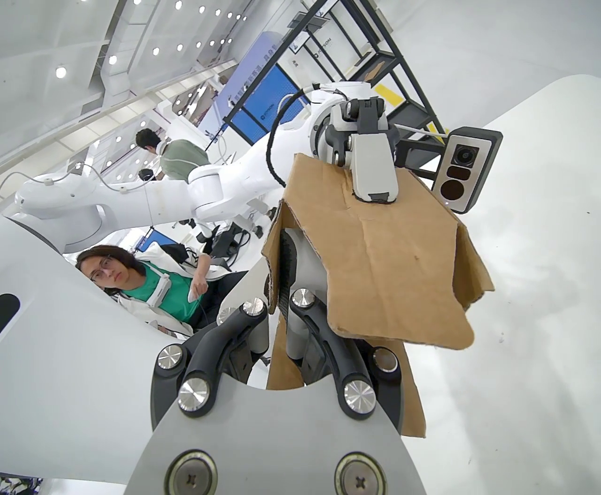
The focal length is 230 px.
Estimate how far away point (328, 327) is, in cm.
7.5
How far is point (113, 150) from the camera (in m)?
4.768
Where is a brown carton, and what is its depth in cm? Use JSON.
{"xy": [405, 270], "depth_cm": 8.4}
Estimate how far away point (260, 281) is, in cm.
10.1
